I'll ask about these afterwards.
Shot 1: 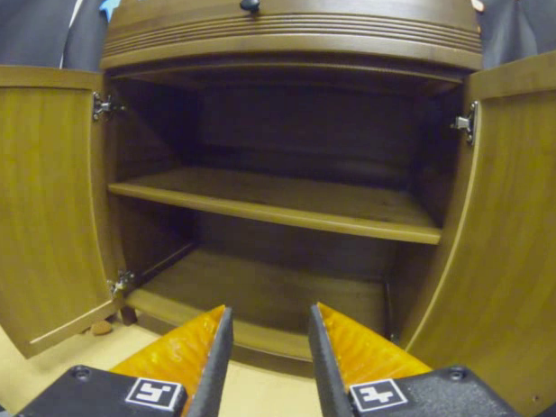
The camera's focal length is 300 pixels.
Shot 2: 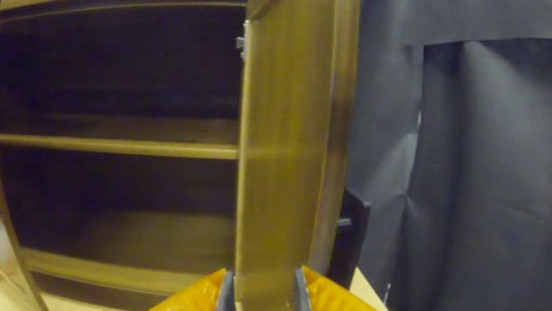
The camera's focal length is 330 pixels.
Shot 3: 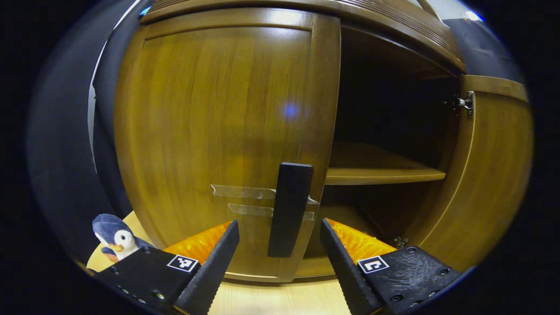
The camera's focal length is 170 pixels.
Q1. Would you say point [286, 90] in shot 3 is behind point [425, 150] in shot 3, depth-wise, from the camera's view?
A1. no

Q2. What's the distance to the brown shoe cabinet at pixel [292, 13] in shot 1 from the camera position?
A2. Somewhere near 25.5 centimeters.

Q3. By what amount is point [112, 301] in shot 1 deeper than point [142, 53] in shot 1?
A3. The gap is 19.0 centimeters.

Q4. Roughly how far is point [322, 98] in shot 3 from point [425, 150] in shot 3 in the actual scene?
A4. Roughly 28.0 centimeters.

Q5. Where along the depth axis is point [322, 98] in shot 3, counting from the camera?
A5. Around 15.3 centimeters.

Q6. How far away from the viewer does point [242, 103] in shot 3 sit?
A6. Looks like 15.1 centimeters.

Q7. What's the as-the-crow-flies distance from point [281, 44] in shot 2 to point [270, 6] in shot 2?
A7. That's roughly 5.7 centimeters.

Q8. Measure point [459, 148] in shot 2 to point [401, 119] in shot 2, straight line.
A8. ~33.6 centimeters

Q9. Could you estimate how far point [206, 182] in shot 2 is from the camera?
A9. It's 79.7 centimeters away.

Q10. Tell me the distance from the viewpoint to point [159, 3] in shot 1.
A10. The camera is 28.6 centimeters from point [159, 3] in shot 1.

